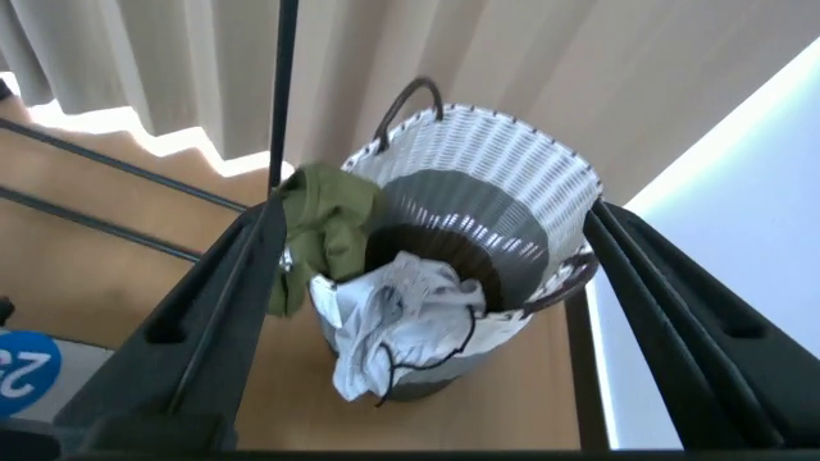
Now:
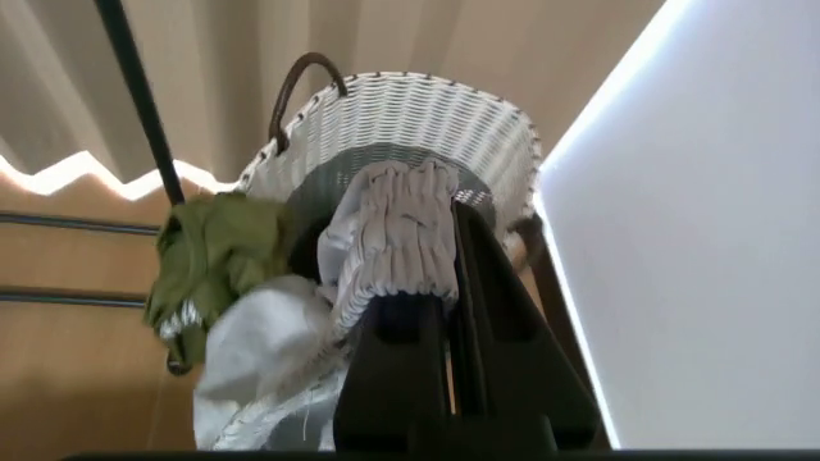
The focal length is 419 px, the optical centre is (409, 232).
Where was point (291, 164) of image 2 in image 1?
[382, 167]
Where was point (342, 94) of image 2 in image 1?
[438, 119]
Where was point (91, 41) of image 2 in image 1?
[242, 38]
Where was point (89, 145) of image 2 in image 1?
[206, 122]
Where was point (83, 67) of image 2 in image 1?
[228, 57]
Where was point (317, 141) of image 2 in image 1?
[406, 154]
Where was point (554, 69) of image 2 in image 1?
[626, 142]
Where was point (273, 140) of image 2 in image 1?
[377, 140]
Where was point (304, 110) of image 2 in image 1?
[406, 123]
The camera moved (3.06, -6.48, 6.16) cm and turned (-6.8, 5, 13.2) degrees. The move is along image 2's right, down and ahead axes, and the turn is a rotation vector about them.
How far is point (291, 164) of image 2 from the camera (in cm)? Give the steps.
Same point in image 1: (382, 167)
Lens distortion: small
Corrected for the turn = (382, 167) rotated by (6.8, -5, -13.2) degrees = (324, 127)
Disparity in y = 127 - 164 = -37 px
Pixels from centre = 127 - 232 = -105 px
Depth = (focal length * move down - pixels from centre * move ahead) / disparity = (419 * (-6.48) - (-105) * 6.16) / (-37) = (-2715.12 - (-646.8)) / (-37) = -2068.32 / (-37) = 55.9 cm
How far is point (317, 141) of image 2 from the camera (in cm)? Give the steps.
Same point in image 1: (406, 154)
Lens distortion: small
Corrected for the turn = (406, 154) rotated by (6.8, -5, -13.2) degrees = (345, 108)
Disparity in y = 108 - 141 = -33 px
Pixels from centre = 108 - 232 = -124 px
Depth = (focal length * move down - pixels from centre * move ahead) / disparity = (419 * (-6.48) - (-124) * 6.16) / (-33) = (-2715.12 - (-763.84)) / (-33) = -1951.28 / (-33) = 59.1 cm
